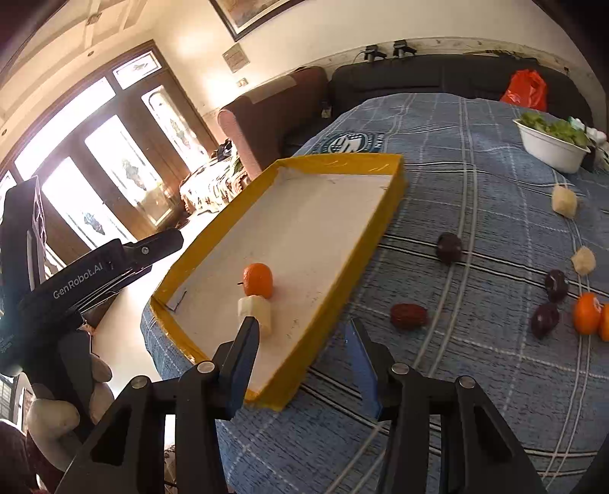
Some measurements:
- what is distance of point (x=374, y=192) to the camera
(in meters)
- 0.291 meters
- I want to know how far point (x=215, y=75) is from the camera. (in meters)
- 1.951 meters
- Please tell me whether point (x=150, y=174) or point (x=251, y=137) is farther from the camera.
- point (x=150, y=174)
